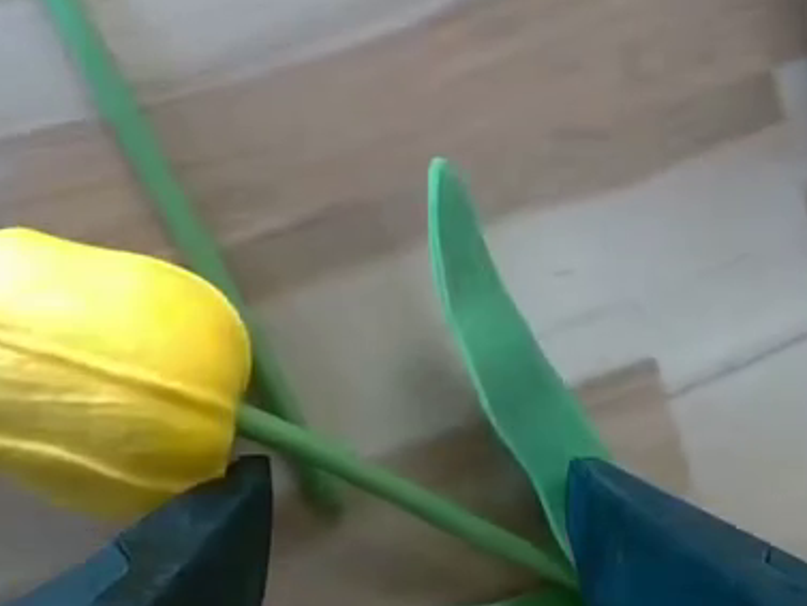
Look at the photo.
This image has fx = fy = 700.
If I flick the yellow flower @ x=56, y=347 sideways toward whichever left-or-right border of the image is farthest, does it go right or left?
right
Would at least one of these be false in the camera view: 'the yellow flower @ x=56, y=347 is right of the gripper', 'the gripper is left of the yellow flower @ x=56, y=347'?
yes
